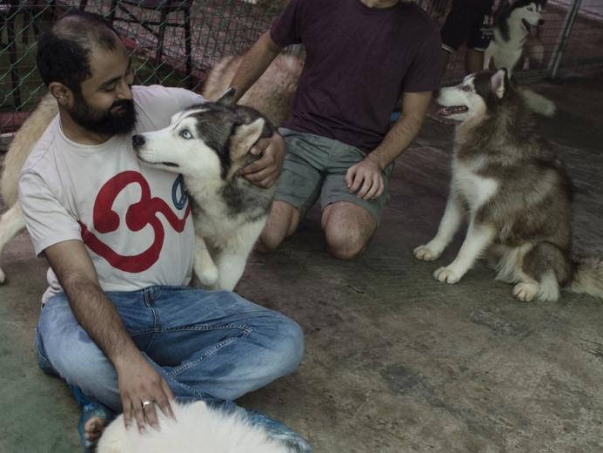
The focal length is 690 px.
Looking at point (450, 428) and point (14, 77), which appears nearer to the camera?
point (450, 428)

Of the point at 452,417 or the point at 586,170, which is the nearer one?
the point at 452,417

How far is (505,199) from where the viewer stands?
147 inches

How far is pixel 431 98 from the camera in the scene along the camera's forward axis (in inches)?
148

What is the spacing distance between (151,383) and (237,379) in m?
0.40

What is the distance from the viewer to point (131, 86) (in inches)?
103

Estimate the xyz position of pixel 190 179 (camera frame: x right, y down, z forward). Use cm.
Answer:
(-43, -18, 269)

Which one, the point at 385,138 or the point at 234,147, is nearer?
the point at 234,147

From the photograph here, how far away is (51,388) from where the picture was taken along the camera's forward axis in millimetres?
2529

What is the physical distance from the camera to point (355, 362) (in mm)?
2989

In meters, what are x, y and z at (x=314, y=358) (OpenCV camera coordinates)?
(0.06, 0.57, 2.98)

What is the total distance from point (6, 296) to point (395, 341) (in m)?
1.75

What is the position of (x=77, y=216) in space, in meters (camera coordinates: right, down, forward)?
(-0.78, -0.03, 2.41)

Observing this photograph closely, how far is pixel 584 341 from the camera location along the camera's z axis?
3480 millimetres

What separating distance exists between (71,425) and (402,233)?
252 cm

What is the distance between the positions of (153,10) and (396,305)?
3.00m

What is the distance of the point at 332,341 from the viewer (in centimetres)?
312

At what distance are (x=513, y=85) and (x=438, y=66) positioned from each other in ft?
1.56

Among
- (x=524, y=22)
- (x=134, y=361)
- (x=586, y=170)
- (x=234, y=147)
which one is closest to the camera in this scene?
(x=134, y=361)

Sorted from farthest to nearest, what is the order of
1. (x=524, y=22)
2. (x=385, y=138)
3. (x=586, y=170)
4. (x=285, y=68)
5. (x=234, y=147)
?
(x=524, y=22), (x=586, y=170), (x=285, y=68), (x=385, y=138), (x=234, y=147)

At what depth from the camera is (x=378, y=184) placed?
3.49 m

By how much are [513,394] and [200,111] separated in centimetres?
176

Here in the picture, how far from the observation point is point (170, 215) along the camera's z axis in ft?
8.51
